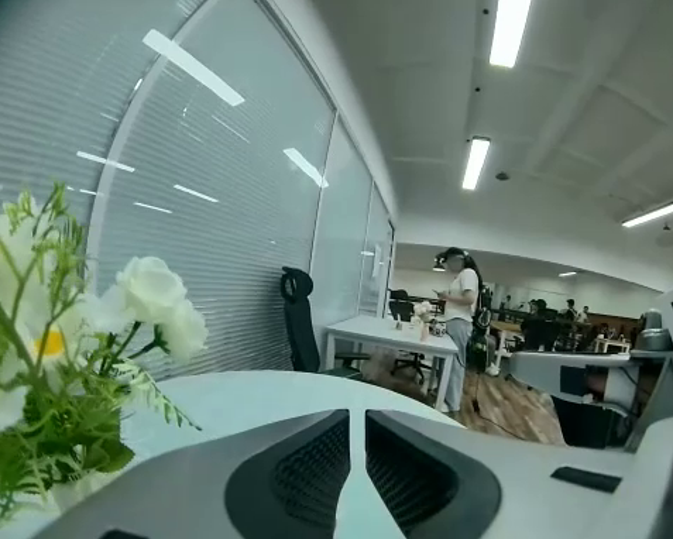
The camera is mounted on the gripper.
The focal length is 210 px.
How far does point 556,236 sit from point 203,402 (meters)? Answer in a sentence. Going straight from point 203,402 to point 556,236 covers 5.67 m.
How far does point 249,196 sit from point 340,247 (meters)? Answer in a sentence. Going straight from point 340,247 to point 249,196 covers 1.00 m.
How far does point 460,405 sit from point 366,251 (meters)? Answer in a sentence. Going straight from point 366,251 to point 460,405 covers 1.99 m.
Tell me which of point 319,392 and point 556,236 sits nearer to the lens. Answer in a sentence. For point 319,392 versus point 556,236, closer to the camera is point 319,392.
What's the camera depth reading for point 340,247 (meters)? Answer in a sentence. Point 340,247 has a depth from the camera of 1.79 m.
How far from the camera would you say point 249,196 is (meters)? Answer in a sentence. From where the picture was taken, point 249,196 is about 0.88 m away.
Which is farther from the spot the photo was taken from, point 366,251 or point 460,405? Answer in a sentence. Ranking point 366,251 and point 460,405 by depth, the farther comes out as point 366,251.
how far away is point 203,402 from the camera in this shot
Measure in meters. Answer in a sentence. From the viewpoint of this photo, point 203,402 is 0.45 m away.
